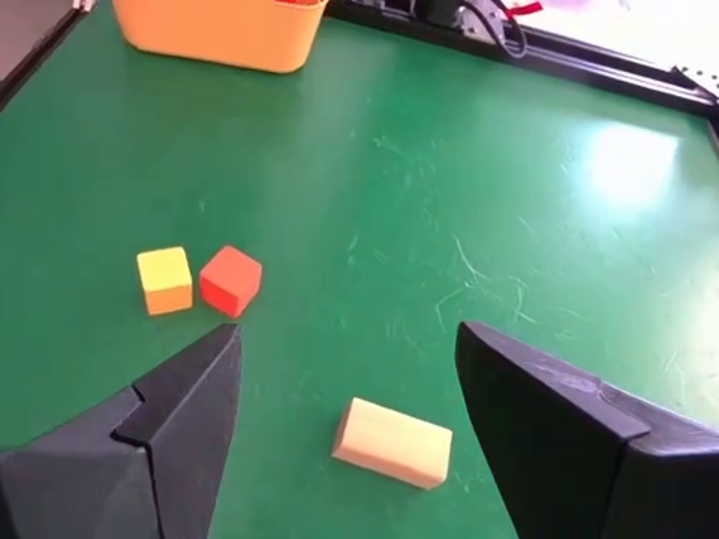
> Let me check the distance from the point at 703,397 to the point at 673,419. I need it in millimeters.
387
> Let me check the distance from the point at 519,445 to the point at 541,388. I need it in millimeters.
14
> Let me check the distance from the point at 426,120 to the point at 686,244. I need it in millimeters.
273
